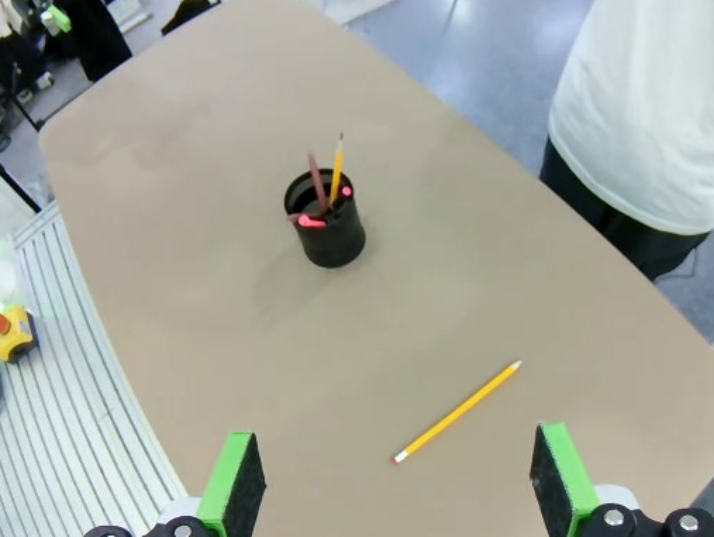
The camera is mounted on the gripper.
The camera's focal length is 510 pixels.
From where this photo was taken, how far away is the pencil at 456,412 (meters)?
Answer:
approx. 0.531 m
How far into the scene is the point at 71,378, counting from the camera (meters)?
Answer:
approx. 0.791 m
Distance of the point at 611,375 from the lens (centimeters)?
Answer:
approx. 52.4 cm
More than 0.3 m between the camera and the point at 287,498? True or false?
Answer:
true
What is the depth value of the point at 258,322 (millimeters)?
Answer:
approx. 628 mm
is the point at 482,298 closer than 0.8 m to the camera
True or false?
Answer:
true
